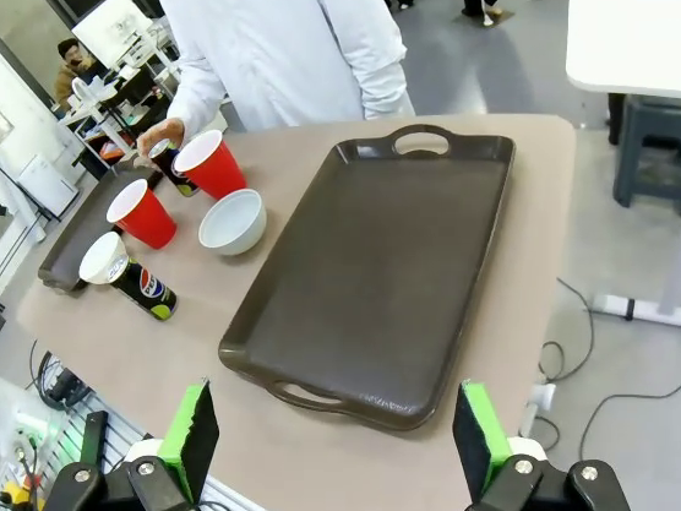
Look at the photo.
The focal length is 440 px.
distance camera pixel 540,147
53.7 centimetres.

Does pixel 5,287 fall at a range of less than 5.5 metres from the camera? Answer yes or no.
Yes.

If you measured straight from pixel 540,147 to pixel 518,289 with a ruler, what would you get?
22.0 centimetres.

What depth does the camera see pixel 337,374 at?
46.6 centimetres.

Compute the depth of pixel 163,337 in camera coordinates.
62.9 centimetres.

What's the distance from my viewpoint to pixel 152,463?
8.8 centimetres.

